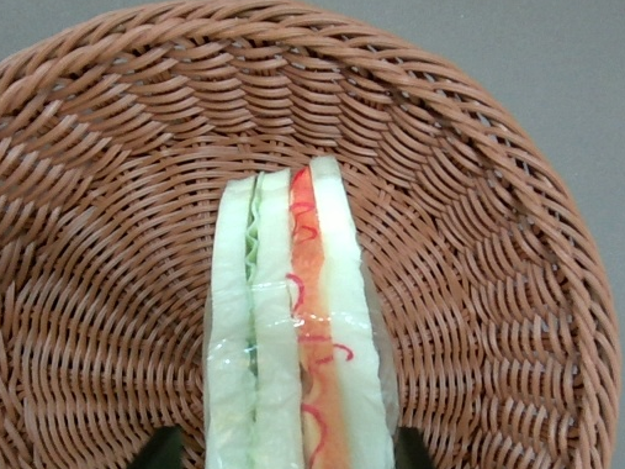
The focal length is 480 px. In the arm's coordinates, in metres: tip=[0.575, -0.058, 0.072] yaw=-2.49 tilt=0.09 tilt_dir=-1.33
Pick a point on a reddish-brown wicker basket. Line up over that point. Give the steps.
Reddish-brown wicker basket: at (54, 236)
Spot straight below the gripper: (292, 444)
Gap right in the image ≈ -0.106 m
Gap up in the image ≈ 0.073 m
Image right, in the arm's axes = (cos(yaw), sin(yaw)) = (cos(-2.49), sin(-2.49)) = (-0.795, -0.606)
Image up, in the arm's axes = (-sin(yaw), cos(yaw)) = (0.606, -0.795)
Move = gap right × image right + gap up × image up = -0.106 × (-0.795, -0.606) + 0.073 × (0.606, -0.795) = (0.129, 0.006) m
Target = tip + move = (0.575, -0.058) + (0.129, 0.006) = (0.704, -0.052) m
Distance to move = √(0.129² + 0.006²) = 0.129 m
Already lined up (within 0.02 m)? 0.129 ≥ 0.02, so no
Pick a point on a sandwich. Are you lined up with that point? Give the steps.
Sandwich: at (300, 359)
Spot straight below the gripper: (292, 444)
Gap right in the image ≈ 0.004 m
Gap up in the image ≈ 0.036 m
Image right, in the arm's axes = (cos(yaw), sin(yaw)) = (cos(-2.49), sin(-2.49)) = (-0.795, -0.606)
Image up, in the arm's axes = (-sin(yaw), cos(yaw)) = (0.606, -0.795)
Move = gap right × image right + gap up × image up = 0.004 × (-0.795, -0.606) + 0.036 × (0.606, -0.795) = (0.019, -0.031) m
Target = tip + move = (0.575, -0.058) + (0.019, -0.031) = (0.594, -0.089) m
Distance to move = √(0.019² + (-0.031)²) = 0.036 m
Lined up (within 0.02 m)? 0.036 ≥ 0.02, so no
